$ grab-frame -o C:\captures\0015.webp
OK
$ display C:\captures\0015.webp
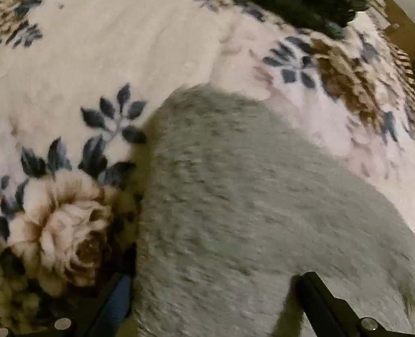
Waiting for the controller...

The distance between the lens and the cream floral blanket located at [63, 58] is 16cm.
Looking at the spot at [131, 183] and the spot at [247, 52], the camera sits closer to the spot at [131, 183].
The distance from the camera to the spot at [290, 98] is 23cm.
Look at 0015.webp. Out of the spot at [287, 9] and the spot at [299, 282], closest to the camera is the spot at [299, 282].
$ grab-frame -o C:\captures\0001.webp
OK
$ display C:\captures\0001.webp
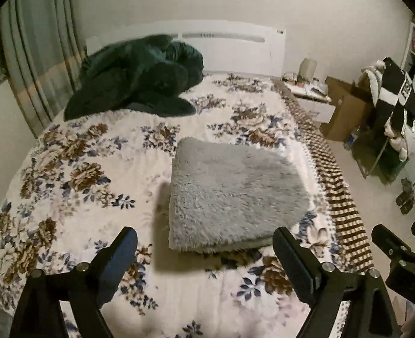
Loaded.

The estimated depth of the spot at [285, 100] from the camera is 116cm.
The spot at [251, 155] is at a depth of 44cm.
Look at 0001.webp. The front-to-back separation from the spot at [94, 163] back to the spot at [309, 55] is 68cm.
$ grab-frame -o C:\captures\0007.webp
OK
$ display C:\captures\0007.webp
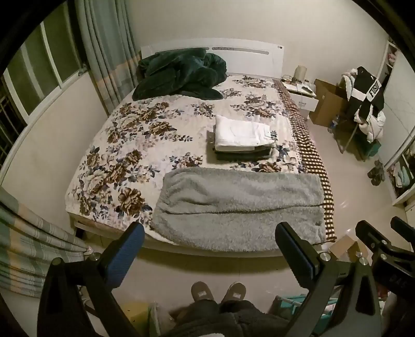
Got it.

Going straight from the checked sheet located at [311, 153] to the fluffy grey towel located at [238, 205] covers 66cm.
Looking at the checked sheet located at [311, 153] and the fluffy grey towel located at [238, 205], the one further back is the checked sheet.
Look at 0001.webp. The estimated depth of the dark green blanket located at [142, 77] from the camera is 87cm.
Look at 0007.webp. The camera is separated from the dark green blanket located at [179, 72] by 122cm.
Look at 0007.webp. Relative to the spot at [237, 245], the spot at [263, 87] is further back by 81cm.
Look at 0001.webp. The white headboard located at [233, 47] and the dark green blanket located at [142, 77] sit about 93cm from each other.
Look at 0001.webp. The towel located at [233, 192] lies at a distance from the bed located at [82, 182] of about 62cm.
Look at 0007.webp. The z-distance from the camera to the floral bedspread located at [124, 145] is 101cm.
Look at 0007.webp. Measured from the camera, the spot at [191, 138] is 102cm away.
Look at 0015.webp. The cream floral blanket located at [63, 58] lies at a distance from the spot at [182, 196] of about 17cm.
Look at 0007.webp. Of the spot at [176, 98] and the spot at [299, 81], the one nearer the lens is the spot at [176, 98].
